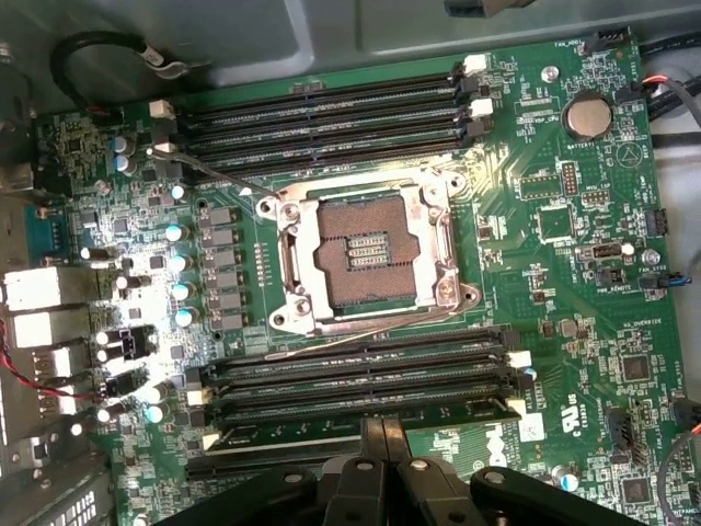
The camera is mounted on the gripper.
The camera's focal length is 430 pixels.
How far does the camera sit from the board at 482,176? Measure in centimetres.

approximately 21.0 cm

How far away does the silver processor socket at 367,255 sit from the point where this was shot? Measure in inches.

approximately 8.3 in

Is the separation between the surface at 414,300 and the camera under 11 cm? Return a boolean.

false

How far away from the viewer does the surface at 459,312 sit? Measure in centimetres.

approximately 20.8 cm

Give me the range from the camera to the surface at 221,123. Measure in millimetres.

approximately 214 mm

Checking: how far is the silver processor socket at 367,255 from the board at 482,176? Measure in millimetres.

approximately 68 mm

